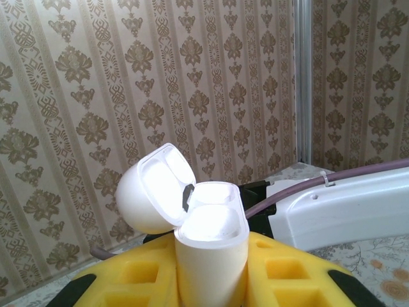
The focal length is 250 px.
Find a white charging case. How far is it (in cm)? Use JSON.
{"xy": [211, 255], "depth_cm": 6.1}
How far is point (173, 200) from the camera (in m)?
0.074
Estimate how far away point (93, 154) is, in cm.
56.9
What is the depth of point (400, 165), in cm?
21.1
